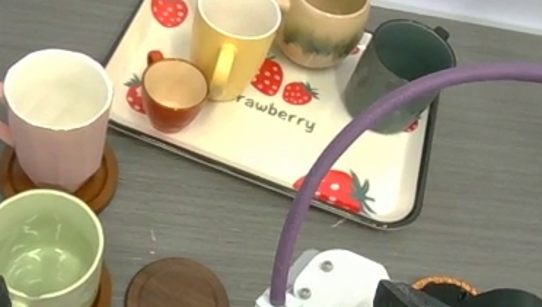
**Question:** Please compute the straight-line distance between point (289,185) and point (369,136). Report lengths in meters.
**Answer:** 0.122 meters.

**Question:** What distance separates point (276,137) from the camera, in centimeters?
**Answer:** 66.6 centimeters.

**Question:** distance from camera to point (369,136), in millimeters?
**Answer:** 702 millimeters.

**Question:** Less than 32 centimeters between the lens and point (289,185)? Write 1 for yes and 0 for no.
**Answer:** 0

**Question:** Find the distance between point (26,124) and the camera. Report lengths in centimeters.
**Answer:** 45.8 centimeters.

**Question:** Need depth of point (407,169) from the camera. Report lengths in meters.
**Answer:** 0.685 meters.

